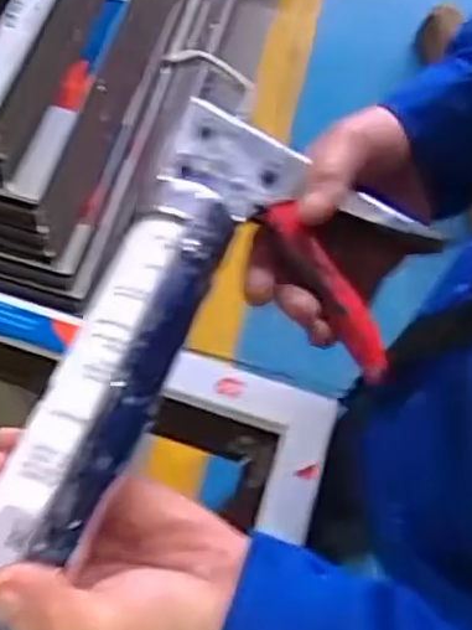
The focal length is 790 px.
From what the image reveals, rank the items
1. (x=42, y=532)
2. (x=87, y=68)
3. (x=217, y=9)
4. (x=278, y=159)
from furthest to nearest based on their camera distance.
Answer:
(x=217, y=9), (x=87, y=68), (x=278, y=159), (x=42, y=532)

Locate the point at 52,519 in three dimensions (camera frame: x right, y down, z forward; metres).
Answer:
(-0.074, 0.081, 0.316)

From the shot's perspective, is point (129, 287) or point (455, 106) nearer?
point (129, 287)

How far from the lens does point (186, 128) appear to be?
0.426 metres

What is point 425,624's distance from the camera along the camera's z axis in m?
0.357

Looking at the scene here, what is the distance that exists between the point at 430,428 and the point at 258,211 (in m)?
0.210

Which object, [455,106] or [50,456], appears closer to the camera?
[50,456]

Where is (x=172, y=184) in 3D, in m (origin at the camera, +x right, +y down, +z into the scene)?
(-0.033, -0.067, 0.399)

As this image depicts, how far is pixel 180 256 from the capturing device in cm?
37.8

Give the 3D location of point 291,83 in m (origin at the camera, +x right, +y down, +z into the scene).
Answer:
(0.130, -0.554, 1.872)

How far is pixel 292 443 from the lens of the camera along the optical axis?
544 mm

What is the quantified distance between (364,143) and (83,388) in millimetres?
212

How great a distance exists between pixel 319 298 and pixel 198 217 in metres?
0.080

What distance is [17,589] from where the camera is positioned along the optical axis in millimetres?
285

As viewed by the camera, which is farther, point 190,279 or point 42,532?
point 190,279

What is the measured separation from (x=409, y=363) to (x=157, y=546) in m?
0.279

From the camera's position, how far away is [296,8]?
1817mm

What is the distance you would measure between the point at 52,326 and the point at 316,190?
241 mm

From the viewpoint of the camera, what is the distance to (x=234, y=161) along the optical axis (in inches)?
16.90

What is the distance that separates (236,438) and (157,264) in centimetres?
26.2

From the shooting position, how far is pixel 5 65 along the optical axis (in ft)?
2.043

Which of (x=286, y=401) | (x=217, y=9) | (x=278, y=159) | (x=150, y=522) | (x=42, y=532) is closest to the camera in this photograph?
(x=42, y=532)

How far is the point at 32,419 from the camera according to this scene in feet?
1.112
